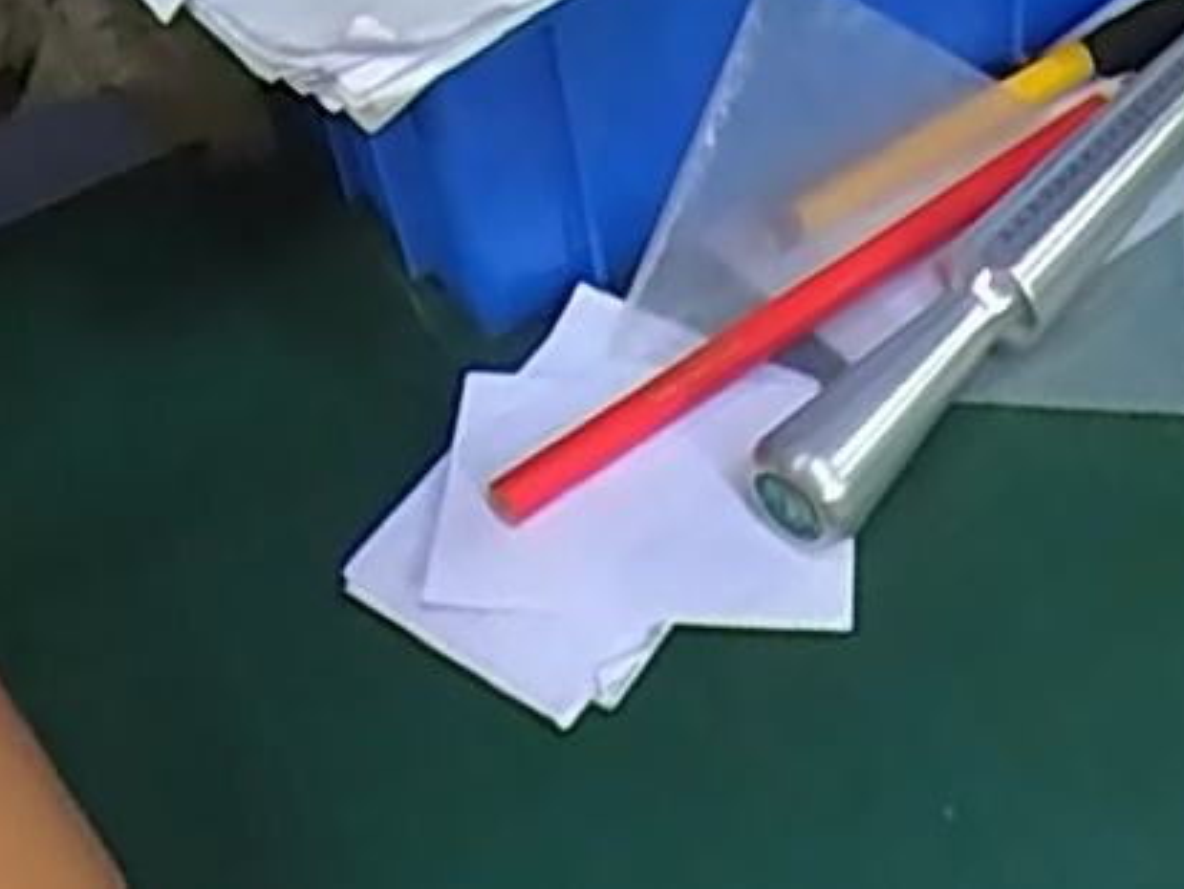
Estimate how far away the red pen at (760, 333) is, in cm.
33.8
